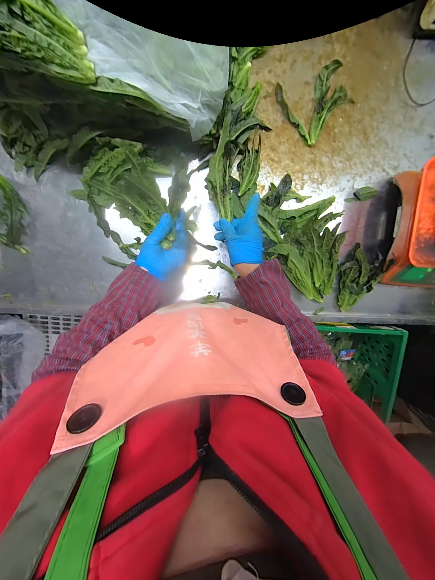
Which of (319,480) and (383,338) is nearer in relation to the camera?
(319,480)

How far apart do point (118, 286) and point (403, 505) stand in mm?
402

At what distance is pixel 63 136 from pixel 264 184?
18.96 inches

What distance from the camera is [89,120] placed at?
0.389 m

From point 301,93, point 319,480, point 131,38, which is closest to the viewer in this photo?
point 319,480

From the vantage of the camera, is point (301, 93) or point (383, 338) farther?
point (383, 338)

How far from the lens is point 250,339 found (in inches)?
10.85

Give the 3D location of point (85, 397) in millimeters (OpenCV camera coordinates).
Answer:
(-124, 101, 176)

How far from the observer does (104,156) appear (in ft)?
1.413

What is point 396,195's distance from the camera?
504 mm

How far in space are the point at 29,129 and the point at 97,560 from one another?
0.690 metres

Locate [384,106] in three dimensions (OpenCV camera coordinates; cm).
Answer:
(44.0, -48.5, 49.6)

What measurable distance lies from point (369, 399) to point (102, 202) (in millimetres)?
1035

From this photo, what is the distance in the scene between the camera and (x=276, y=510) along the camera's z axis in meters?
0.101

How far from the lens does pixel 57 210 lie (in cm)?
49.7

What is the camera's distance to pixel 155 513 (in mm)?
106

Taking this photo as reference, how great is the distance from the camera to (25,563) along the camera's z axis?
0.309 ft

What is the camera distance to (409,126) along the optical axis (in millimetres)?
495

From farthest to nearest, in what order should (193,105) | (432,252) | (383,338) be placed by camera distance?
(383,338), (432,252), (193,105)

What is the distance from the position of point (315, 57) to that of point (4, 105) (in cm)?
71.0

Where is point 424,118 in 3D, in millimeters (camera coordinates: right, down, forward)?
(551, -456, 500)

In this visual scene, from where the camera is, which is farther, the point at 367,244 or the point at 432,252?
the point at 367,244

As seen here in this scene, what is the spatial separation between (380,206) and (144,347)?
71.7 centimetres
